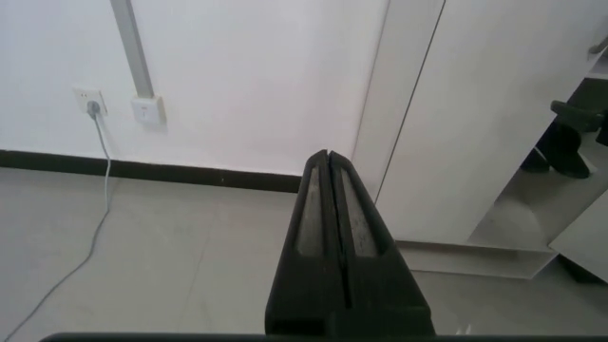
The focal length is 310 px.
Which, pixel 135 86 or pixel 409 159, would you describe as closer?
pixel 409 159

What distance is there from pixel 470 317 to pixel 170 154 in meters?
0.890

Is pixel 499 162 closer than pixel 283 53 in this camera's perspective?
Yes

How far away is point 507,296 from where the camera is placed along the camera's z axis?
790mm

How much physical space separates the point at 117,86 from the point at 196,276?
1.621ft

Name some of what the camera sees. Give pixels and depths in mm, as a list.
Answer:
- floor (142, 266): 737 mm

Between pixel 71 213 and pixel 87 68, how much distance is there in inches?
15.05

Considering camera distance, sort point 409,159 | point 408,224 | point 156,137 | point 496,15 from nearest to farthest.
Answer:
1. point 496,15
2. point 409,159
3. point 408,224
4. point 156,137

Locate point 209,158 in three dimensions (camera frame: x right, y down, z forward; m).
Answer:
(-0.258, -0.046, 0.870)

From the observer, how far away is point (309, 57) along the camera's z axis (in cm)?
69.1

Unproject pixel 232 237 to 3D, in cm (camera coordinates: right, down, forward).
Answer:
(-18.1, 16.7, 81.3)

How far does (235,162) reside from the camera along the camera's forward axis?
2.893 ft

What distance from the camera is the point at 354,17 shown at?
2.093 feet

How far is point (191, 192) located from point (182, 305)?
0.324 m

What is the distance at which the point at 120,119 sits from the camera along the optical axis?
79.3cm

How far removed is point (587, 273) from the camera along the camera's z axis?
32.74 inches

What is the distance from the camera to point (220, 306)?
2.273ft

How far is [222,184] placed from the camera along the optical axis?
3.009 ft
